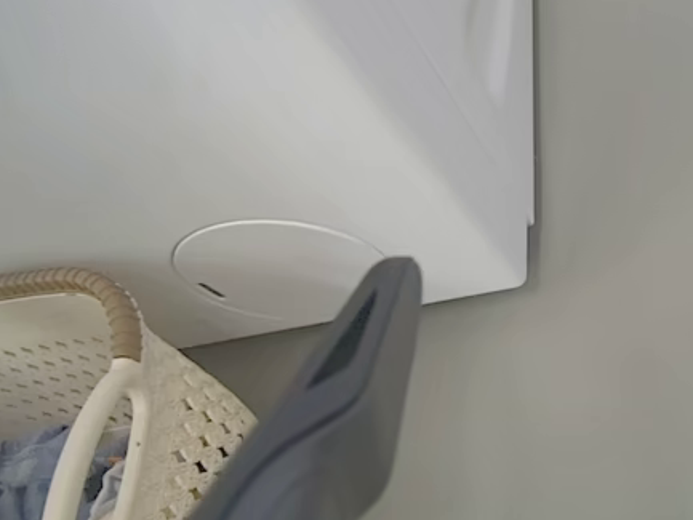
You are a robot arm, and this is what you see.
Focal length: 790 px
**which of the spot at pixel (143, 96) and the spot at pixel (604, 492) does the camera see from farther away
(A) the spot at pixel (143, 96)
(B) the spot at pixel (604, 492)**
B

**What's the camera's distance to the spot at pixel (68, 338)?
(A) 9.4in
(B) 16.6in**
B

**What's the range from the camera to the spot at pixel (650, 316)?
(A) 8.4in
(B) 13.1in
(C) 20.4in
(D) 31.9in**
B

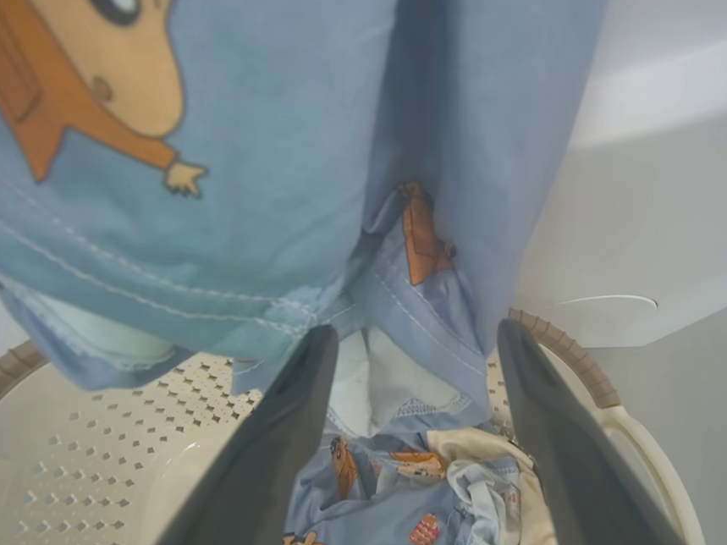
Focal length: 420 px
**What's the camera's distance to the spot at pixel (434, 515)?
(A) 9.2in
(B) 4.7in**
A

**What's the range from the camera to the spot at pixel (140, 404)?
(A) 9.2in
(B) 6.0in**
A

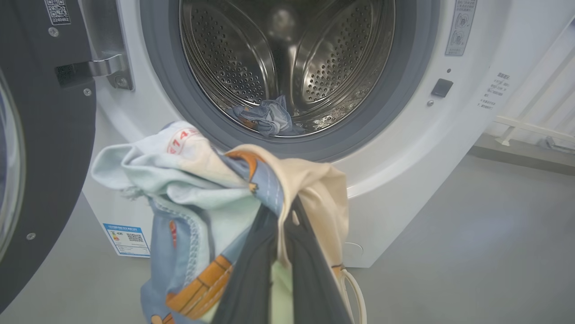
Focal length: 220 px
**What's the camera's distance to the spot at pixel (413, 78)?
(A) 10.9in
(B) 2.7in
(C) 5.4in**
A

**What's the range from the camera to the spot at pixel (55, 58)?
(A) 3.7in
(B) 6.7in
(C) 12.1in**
B

